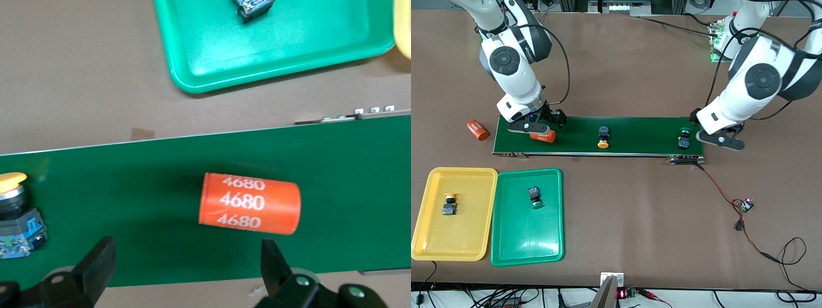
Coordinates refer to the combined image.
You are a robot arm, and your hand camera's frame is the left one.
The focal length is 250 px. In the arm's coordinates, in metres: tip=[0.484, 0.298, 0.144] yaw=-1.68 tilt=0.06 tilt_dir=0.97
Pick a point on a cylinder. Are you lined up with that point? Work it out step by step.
Cylinder: pixel (250, 202)
Going straight down, the gripper lands at: (199, 208)
Error right in the picture: about 0.039 m
Error up in the picture: about 0.026 m
Picture right, in the arm's axes = (cos(yaw), sin(yaw)) = (cos(-1.68), sin(-1.68)) = (-0.109, -0.994)
Picture up, in the arm's axes = (-sin(yaw), cos(yaw)) = (0.994, -0.109)
Move = error right * picture right + error up * picture up = 0.039 * (-0.109, -0.994) + 0.026 * (0.994, -0.109) = (0.022, -0.042) m
New position = tip + move = (0.484, 0.298) + (0.022, -0.042) = (0.506, 0.256) m
Distance to move = sqrt(0.022^2 + (-0.042)^2) = 0.047 m
Lined up (within 0.02 m)? 0.047 >= 0.02, so no
